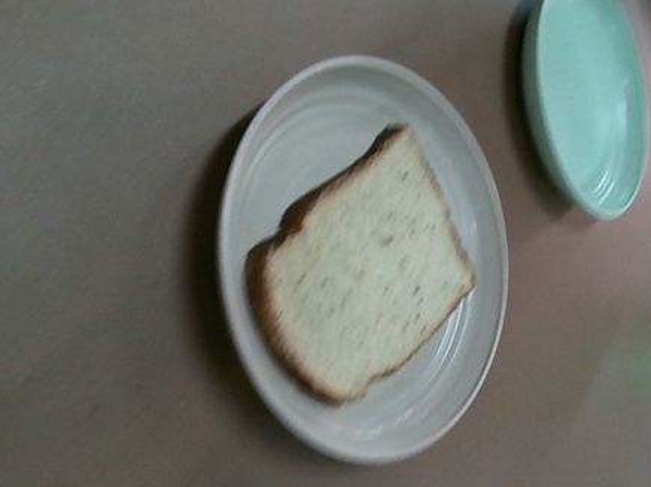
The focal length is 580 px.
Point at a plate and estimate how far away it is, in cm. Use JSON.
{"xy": [321, 121], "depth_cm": 29.0}
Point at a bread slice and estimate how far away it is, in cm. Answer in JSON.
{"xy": [364, 270], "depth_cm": 28.7}
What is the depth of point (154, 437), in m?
0.232
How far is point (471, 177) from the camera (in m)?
0.362
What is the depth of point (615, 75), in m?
0.536
